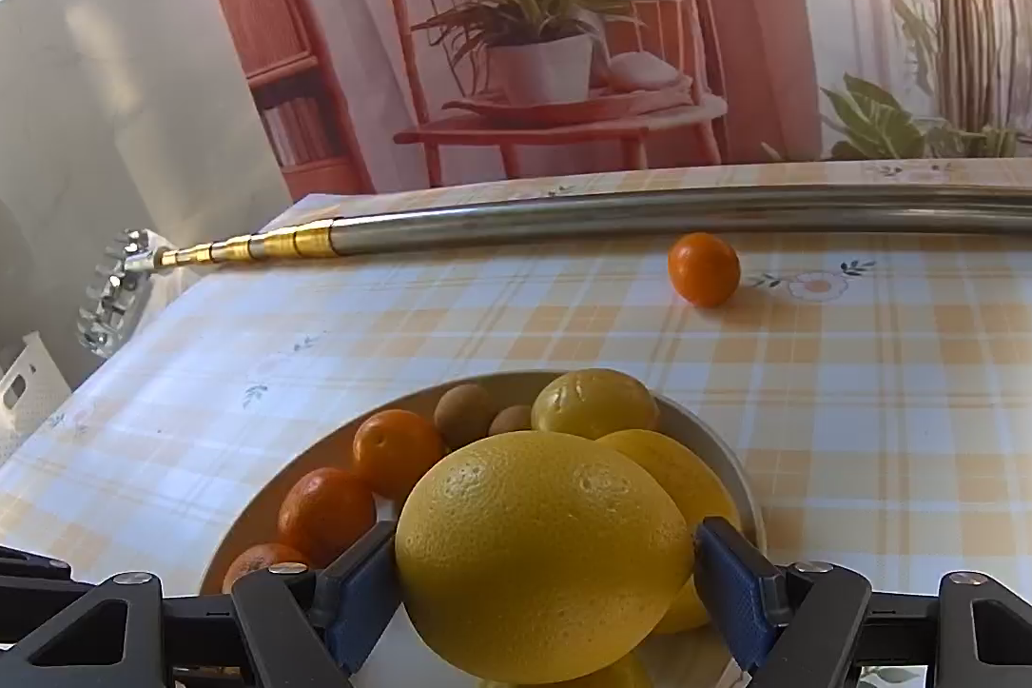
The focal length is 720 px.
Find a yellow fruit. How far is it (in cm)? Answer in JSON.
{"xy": [544, 555], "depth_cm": 11.4}
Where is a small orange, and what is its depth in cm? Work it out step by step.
Pixel: (703, 263)
Edges: (676, 242), (731, 296)
Size in pixels = √((731 - 676)² + (296 - 242)²) = 77 px
Physical size ≈ 3.9 cm
Depth = focal length × physical size / size in pixels = 720 × 3.9 / 77 = 36.5 cm
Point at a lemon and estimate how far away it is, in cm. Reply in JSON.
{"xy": [691, 473], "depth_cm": 19.5}
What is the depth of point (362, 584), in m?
0.106
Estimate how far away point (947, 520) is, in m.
0.214
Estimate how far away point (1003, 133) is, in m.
0.631
